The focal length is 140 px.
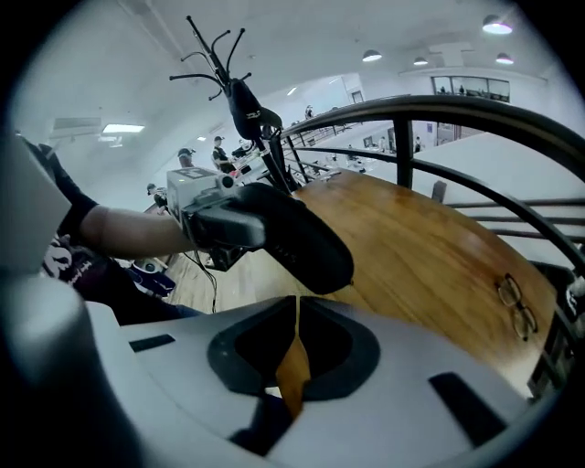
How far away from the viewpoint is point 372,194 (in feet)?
1.49

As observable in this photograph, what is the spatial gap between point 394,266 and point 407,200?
248 millimetres

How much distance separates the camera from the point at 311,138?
14.735 feet

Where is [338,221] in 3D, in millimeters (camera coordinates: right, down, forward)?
(134, -23, 425)

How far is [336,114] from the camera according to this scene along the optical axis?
558 millimetres

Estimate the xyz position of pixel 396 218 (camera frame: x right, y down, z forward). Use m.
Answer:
(0.283, -0.031, 0.341)

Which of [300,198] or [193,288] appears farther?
[193,288]

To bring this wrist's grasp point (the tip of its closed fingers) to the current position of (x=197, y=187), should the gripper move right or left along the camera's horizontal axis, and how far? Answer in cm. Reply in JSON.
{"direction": "left", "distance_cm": 11.1}

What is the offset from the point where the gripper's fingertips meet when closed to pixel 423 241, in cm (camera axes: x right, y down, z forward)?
(31.1, -2.2, 15.3)

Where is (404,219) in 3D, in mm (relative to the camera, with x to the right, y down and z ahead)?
(300, -25, 325)

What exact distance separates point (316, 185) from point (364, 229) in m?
0.39

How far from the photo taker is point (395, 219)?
0.34 metres

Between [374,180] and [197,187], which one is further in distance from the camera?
[374,180]

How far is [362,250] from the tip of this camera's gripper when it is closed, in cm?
27.0

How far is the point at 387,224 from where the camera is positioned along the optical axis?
34.0 centimetres

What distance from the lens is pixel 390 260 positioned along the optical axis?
0.887 feet

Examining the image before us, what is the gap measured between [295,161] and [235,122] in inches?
56.94

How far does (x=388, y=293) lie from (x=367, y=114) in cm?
61.3

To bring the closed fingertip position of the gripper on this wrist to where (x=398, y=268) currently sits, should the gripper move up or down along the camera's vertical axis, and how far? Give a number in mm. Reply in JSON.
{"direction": "down", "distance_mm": 32}

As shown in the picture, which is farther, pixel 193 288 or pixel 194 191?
pixel 193 288

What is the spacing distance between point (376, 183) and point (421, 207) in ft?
0.70

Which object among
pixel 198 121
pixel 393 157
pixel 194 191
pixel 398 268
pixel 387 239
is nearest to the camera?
pixel 194 191

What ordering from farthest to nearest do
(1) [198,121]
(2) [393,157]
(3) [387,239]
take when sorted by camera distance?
(1) [198,121], (2) [393,157], (3) [387,239]

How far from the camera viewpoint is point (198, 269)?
2.06 metres

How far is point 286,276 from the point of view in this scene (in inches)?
15.10

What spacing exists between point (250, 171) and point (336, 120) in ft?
5.06

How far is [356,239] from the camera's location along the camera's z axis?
35.1 centimetres
